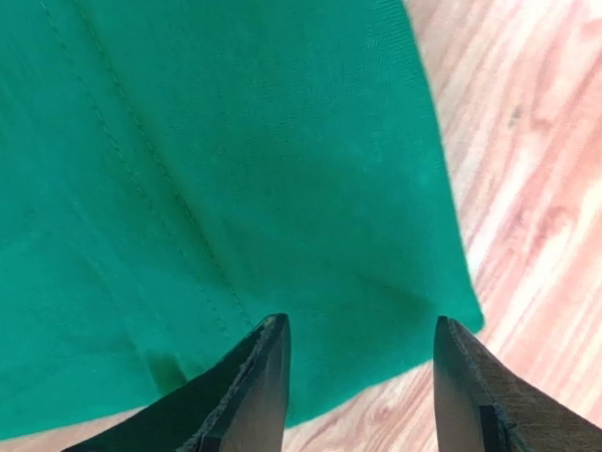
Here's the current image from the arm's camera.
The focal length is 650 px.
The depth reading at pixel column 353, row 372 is 17.5cm.
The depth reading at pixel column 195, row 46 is 14.3cm.
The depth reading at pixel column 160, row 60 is 14.4cm.
